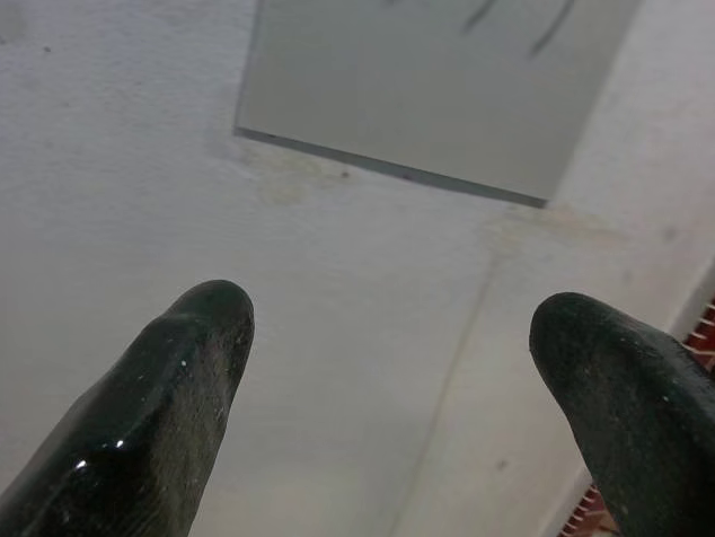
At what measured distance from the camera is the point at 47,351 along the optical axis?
376 millimetres

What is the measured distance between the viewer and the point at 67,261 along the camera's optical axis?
0.349 metres

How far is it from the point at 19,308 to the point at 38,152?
125 mm

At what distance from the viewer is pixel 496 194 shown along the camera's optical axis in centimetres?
42.2

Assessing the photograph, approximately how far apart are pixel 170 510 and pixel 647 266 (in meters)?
0.582

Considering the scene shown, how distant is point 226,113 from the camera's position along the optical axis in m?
0.332

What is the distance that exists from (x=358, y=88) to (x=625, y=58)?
24.5 centimetres

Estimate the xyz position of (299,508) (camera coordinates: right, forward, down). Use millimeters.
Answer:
(-67, 530, 277)

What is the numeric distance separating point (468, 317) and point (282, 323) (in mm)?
193

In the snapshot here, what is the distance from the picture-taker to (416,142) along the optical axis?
1.240 ft

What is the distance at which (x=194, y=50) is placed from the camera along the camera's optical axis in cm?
31.1

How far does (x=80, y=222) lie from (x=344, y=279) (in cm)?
21.3

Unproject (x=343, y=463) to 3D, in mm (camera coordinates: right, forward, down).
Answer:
(-16, 518, 220)

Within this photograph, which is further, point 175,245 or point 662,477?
point 175,245

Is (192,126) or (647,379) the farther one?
(192,126)

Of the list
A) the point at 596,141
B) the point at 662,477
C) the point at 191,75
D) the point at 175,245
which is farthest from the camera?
the point at 596,141

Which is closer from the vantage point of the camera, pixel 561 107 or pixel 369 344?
pixel 561 107

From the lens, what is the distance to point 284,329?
0.425 m

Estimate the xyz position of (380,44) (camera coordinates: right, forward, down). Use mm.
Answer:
(17, 337, -165)

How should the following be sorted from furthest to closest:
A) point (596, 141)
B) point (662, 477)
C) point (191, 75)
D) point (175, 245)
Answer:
point (596, 141) → point (175, 245) → point (191, 75) → point (662, 477)

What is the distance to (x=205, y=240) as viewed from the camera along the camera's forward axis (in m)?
0.370

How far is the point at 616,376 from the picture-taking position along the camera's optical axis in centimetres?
7.4

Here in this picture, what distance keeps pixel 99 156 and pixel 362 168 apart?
194 mm
